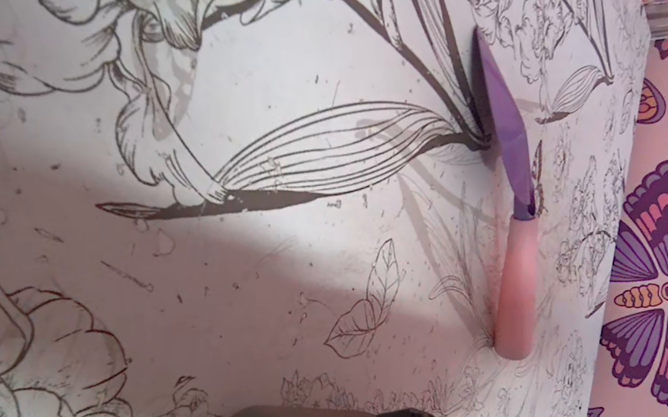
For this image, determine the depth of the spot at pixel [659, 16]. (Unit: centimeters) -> 76.3 cm.
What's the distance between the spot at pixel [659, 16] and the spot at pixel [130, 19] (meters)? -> Roughly 0.805 m in a straight line.
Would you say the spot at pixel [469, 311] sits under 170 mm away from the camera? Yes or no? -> No.
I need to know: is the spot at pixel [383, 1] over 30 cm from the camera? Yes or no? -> No.
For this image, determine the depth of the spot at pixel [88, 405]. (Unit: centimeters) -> Its depth is about 14.0 cm.
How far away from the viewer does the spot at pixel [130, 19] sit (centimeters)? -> That's 15.4 cm.
